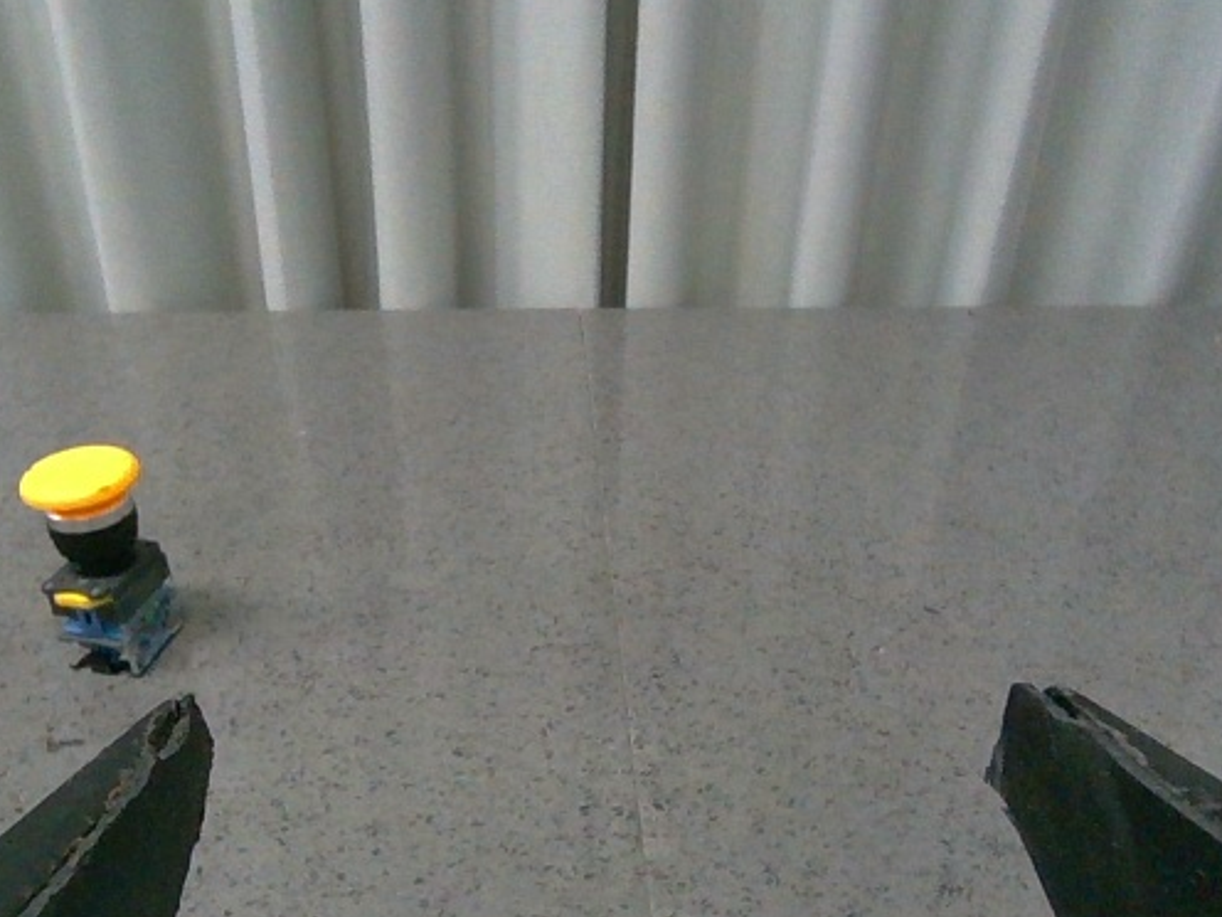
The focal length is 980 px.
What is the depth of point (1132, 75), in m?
0.646
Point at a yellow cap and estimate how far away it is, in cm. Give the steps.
Position in the image: (82, 479)
Edge pixels: (20, 481), (136, 481)
Apparent span = 136 - 20 = 116 px
Physical span ≈ 3.8 cm
Depth = focal length * physical span / apparent span = 980 * 3.8 / 116 = 32.1 cm
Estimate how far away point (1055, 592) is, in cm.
39.4
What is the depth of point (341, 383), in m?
0.586
